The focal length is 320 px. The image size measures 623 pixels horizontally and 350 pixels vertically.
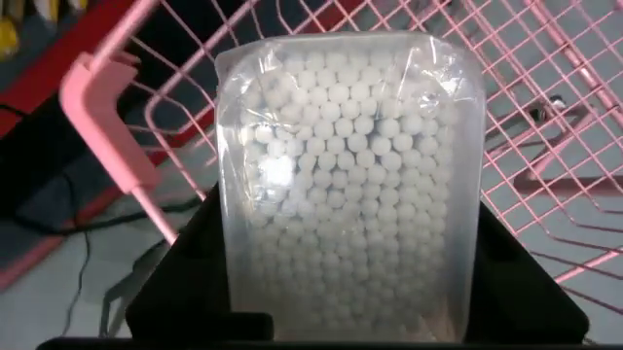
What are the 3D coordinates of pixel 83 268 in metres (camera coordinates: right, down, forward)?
(-0.785, 0.322, 1.110)

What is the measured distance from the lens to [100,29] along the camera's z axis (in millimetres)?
474

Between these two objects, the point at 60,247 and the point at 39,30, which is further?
the point at 60,247

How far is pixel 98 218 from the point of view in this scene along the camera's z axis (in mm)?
1045

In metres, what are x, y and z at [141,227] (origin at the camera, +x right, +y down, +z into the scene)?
(-0.553, 0.168, 1.055)

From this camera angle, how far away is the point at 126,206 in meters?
1.043

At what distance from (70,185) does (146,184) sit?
37.50 inches

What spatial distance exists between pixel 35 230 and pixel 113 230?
20.7cm

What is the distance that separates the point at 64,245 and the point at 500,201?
1.373m

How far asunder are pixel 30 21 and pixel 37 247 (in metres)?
0.851

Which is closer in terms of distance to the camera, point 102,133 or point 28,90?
point 102,133

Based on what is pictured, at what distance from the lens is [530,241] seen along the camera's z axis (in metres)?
0.824

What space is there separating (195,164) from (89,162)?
0.307 m

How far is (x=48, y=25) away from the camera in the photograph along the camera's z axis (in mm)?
460

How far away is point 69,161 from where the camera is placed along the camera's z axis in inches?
37.14

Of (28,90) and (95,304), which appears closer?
(28,90)

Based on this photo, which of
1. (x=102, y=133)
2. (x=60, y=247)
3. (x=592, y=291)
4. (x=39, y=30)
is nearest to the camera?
(x=102, y=133)

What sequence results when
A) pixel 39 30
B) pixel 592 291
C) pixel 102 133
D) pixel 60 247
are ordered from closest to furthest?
pixel 102 133 < pixel 39 30 < pixel 592 291 < pixel 60 247

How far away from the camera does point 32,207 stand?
0.969m

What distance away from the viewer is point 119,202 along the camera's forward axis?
41.03 inches

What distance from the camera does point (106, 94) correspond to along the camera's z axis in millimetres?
223

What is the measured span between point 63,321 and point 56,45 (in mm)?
1116

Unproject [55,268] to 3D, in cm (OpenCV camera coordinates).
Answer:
(-88.5, 32.4, 111.7)
